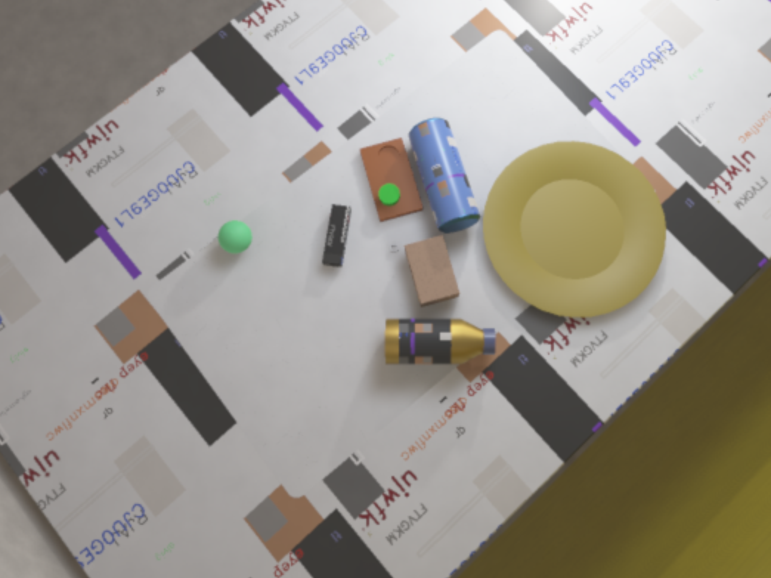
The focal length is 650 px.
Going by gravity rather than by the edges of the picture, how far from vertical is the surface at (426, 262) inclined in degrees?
90 degrees
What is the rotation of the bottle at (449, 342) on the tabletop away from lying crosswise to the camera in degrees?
1 degree
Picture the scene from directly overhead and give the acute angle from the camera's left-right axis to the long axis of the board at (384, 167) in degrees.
75 degrees
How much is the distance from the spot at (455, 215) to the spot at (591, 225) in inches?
6.9 in
